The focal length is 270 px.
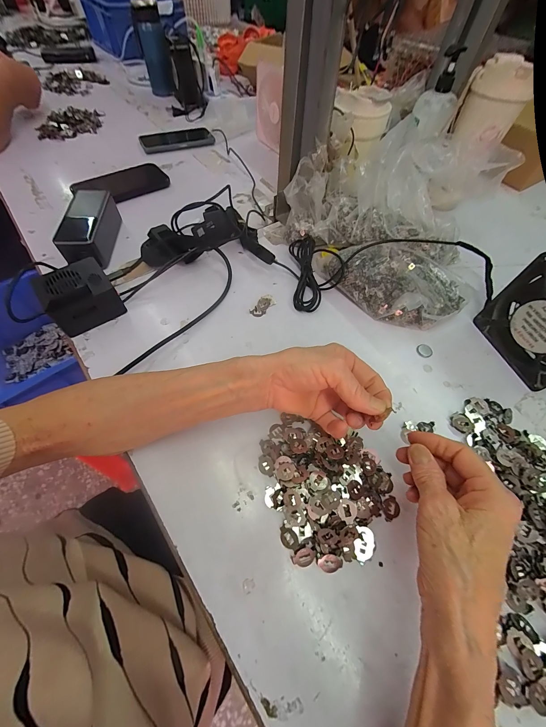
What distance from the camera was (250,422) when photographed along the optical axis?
0.968 ft

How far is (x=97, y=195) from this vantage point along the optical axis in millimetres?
432

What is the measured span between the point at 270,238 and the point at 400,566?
1.546 feet

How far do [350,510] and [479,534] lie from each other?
96 mm

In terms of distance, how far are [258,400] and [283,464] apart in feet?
0.25

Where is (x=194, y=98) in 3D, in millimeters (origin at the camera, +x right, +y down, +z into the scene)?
(-218, -733, 755)

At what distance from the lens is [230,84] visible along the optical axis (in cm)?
90.7

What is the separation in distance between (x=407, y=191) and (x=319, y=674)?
21.04 inches

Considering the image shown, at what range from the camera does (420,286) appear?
0.37 meters

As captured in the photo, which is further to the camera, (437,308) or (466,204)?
(466,204)

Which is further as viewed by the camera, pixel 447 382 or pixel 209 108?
pixel 209 108

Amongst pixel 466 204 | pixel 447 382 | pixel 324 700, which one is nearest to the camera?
pixel 324 700

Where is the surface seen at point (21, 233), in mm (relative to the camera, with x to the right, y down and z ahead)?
(-412, -213, 447)

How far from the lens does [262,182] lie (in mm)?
577

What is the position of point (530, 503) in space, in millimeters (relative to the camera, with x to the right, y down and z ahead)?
(237, 129, 252)

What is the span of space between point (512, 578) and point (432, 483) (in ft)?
0.44

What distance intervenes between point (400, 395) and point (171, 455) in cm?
26.6

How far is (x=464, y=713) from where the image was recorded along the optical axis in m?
0.14

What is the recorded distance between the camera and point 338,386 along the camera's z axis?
229 mm

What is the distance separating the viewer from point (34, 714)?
182 mm

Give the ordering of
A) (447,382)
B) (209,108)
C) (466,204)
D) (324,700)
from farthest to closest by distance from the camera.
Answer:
(209,108) > (466,204) > (447,382) > (324,700)

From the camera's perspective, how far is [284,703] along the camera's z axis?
7.59 inches
